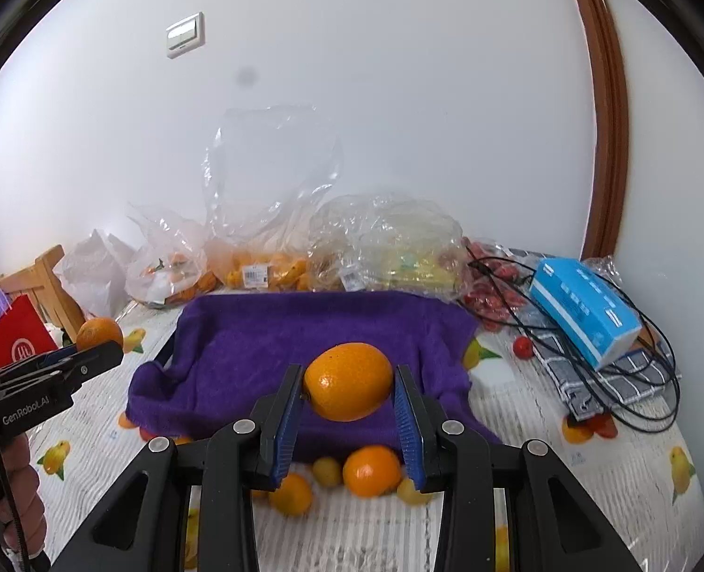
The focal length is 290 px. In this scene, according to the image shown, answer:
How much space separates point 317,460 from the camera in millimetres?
207

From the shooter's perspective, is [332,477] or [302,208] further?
[302,208]

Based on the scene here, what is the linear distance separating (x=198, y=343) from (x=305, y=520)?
260mm

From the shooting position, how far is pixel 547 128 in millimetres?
377

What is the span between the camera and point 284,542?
0.147 m

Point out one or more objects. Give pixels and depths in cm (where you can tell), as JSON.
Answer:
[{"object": "tablecloth", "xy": [578, 473]}, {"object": "blue box", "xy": [585, 318], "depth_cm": 25.0}, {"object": "red bag", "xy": [18, 340]}, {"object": "wooden chair", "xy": [47, 280]}]

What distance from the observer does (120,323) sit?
41.1 centimetres

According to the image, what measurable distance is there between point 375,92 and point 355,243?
0.317 metres

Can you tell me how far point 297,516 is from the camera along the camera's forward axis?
6.65 inches

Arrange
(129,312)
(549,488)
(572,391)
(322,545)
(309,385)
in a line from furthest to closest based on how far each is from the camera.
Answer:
(129,312) > (572,391) > (322,545) > (309,385) > (549,488)

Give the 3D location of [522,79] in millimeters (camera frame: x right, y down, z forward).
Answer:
(297, -365, 339)

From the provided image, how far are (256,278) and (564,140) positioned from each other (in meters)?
0.616

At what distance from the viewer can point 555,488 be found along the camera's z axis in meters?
0.045

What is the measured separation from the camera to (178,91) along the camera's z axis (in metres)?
0.393

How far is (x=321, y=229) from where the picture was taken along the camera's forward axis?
37.9cm

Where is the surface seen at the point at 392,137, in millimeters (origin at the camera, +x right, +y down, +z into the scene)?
(67, -250, 435)

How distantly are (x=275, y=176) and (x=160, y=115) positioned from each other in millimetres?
382

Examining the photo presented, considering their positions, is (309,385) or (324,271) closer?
(309,385)
